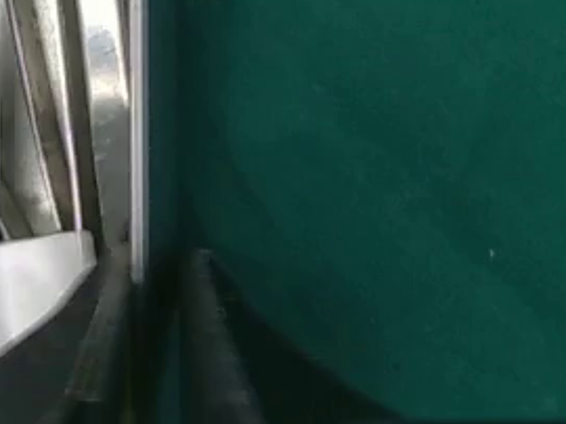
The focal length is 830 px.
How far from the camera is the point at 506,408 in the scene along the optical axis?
0.504 feet

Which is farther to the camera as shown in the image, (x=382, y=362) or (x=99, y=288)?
(x=382, y=362)

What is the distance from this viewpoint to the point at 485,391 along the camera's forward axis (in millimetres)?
153

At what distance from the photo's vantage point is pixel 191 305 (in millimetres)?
117

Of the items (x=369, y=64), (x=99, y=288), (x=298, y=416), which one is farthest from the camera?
(x=369, y=64)

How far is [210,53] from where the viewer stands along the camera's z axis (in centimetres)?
14.2

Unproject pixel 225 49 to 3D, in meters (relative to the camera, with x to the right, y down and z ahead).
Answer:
(-0.010, -0.028, 0.142)

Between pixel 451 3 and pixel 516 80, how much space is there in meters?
0.017

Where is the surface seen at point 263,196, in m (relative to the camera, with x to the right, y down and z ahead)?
(-0.004, -0.003, 0.147)

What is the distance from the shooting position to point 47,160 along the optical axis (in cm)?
13.8

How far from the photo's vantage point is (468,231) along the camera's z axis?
5.76 inches

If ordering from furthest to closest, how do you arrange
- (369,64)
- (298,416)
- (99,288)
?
(369,64) > (99,288) > (298,416)

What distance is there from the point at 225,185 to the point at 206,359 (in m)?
0.057

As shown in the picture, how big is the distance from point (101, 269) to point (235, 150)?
0.110ft

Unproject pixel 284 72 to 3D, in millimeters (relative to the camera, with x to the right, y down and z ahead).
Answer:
(0, -24, 142)

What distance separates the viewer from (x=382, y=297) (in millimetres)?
150

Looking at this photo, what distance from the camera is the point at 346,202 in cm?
14.7

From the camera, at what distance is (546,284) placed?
5.82 inches

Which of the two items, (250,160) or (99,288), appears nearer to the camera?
(99,288)

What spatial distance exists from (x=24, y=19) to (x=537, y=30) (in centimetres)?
8.4

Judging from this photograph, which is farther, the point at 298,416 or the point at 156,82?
the point at 156,82

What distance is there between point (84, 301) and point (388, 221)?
0.191 feet
